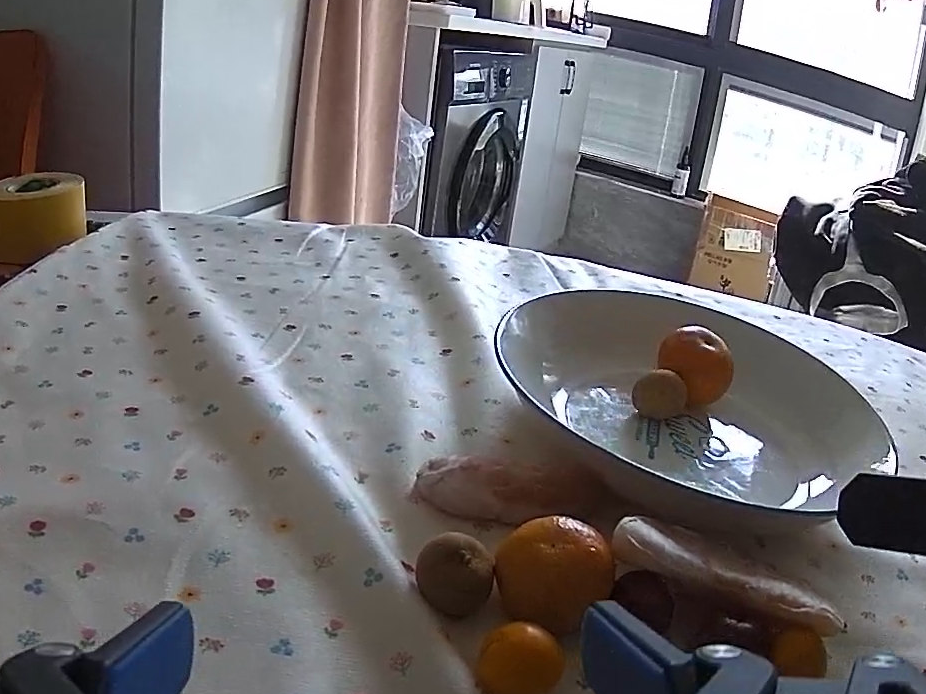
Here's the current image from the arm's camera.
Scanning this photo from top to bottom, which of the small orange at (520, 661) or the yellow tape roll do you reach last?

the small orange

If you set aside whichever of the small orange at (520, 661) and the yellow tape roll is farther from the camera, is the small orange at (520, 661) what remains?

yes

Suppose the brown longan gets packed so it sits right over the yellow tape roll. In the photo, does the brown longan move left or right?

left

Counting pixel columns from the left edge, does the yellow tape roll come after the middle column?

no

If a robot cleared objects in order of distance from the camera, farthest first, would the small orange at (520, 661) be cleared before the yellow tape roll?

no

